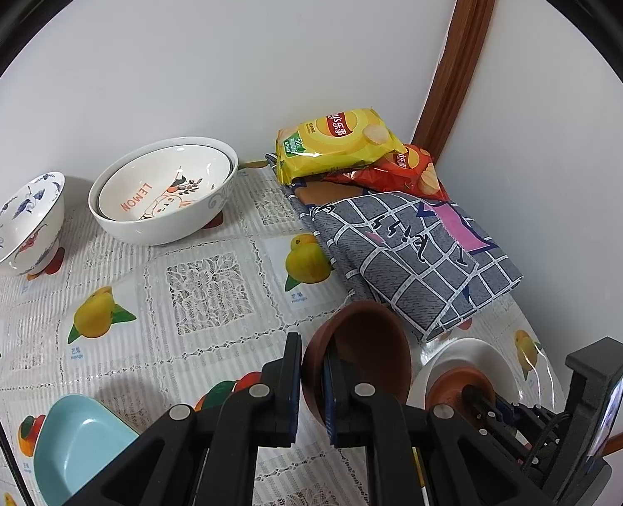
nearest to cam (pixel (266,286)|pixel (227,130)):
Pixel (266,286)
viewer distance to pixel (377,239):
278 millimetres
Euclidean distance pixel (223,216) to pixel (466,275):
318 millimetres
